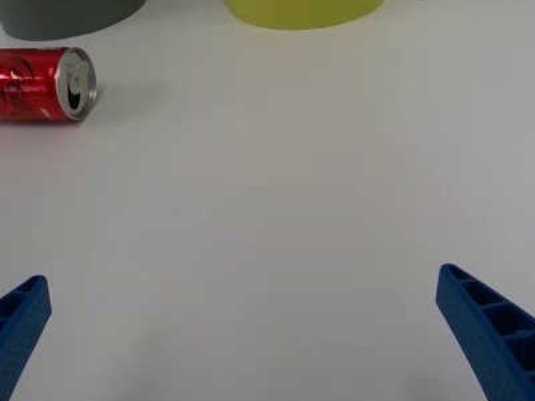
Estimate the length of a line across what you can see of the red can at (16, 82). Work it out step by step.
Actual size: about 5.3 cm
Edge pixels: (16, 48), (16, 122)
Apparent size = 122 - 48 = 74 px
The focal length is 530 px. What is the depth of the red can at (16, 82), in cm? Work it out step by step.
Distance from the camera = focal length * actual size / apparent size = 530 * 5.3 / 74 = 38.0 cm
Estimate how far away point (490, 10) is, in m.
0.457
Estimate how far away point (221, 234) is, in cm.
27.9
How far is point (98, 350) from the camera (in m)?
0.231
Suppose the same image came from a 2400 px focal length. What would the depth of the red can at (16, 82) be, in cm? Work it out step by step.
Distance from the camera = focal length * actual size / apparent size = 2400 * 5.3 / 74 = 171.9 cm
